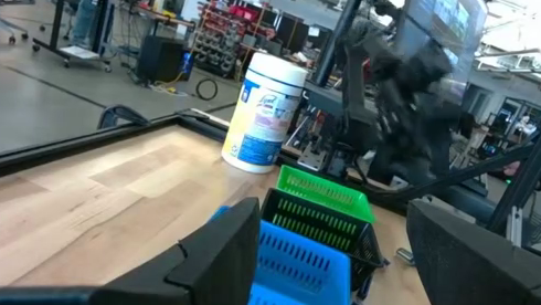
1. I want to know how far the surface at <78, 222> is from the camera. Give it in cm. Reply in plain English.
40.9 centimetres.
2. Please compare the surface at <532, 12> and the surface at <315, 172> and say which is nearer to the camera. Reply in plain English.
It looks like the surface at <315, 172> is nearer.
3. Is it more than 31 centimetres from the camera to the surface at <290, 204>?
Yes.
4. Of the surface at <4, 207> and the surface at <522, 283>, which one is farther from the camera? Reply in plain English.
The surface at <4, 207>, I'd say.
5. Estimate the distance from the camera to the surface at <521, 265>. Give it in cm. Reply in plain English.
Looks like 6.2 centimetres.
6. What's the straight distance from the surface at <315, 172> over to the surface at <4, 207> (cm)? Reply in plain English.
Just about 54.9 centimetres.
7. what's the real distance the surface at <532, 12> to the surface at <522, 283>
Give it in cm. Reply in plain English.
That's roughly 506.7 centimetres.
